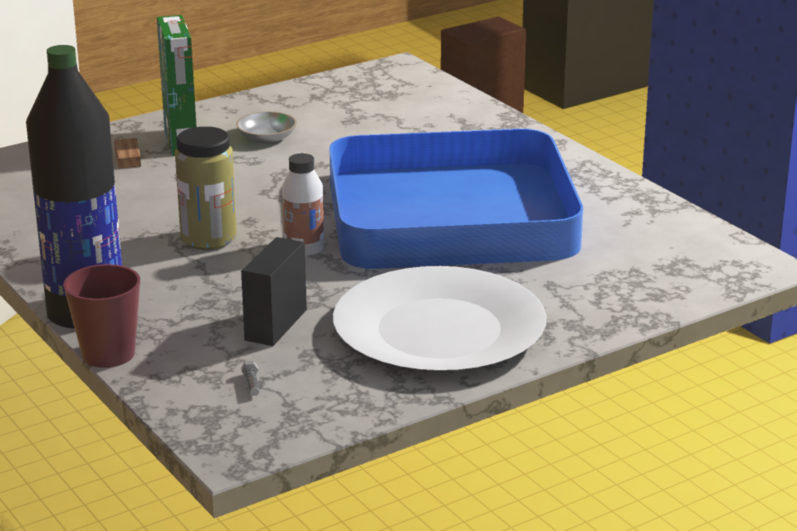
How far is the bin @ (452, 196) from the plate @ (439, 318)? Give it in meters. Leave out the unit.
0.32
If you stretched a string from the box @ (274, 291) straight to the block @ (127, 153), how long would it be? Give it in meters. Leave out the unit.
0.53
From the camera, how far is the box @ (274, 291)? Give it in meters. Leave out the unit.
1.88
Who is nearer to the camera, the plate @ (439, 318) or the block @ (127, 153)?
plate
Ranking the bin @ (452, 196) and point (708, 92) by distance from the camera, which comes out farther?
point (708, 92)
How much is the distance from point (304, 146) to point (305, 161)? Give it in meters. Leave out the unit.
0.33
